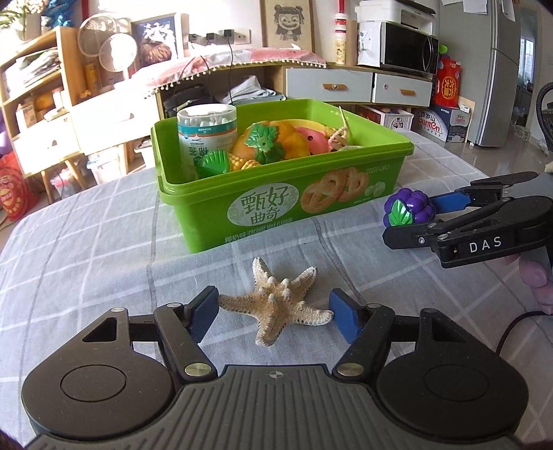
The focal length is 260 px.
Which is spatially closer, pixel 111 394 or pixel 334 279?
pixel 111 394

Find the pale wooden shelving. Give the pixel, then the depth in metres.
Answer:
[103, 111], 0.809 metres

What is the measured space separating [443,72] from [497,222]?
1.77 metres

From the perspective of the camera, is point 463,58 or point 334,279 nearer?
point 334,279

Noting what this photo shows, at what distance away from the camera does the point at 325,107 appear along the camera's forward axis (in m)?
0.35

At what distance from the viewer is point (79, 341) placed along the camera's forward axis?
0.06 m

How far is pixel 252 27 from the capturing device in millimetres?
1020

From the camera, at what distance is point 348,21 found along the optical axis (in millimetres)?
1028

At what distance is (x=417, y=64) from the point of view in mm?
1064

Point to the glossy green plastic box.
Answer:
[277,208]

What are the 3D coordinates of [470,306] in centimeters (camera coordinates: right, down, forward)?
(15.6, 5.9, 15.8)

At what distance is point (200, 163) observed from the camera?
0.743 ft

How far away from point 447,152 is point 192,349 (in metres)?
0.53

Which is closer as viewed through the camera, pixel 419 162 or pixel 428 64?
pixel 419 162

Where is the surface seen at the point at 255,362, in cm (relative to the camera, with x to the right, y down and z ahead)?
(-1.2, 7.7, 14.0)

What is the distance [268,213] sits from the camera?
210mm

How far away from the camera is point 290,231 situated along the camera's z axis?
221mm

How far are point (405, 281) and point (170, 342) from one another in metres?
0.17

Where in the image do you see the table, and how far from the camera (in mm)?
[85, 250], 216 mm

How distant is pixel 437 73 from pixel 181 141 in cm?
173.6
